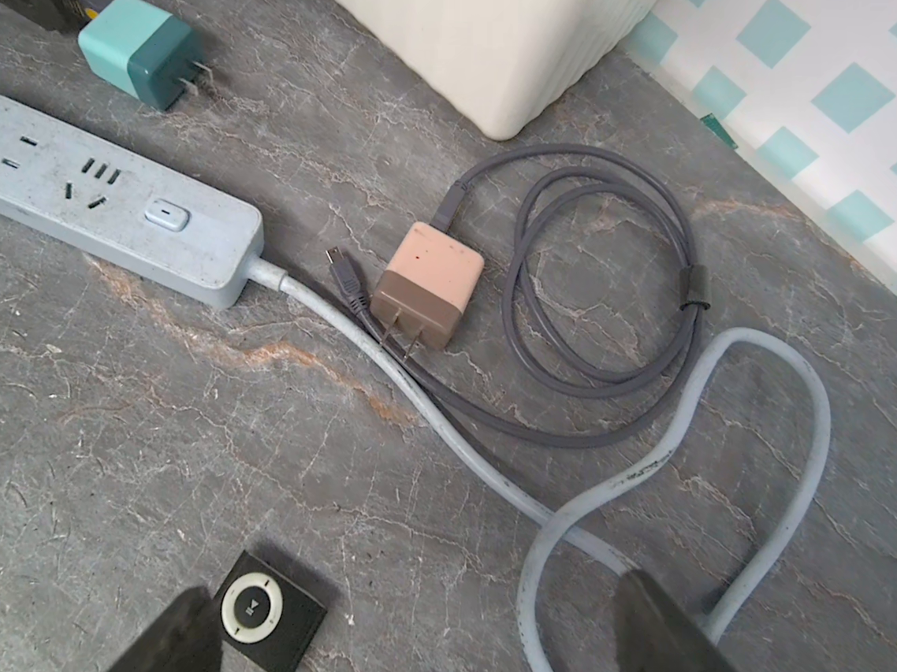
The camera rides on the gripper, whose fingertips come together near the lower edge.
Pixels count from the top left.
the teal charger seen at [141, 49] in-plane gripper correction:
Left: 14 cm, up: 9 cm
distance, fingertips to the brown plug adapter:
17 cm
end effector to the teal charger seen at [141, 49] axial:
23 cm
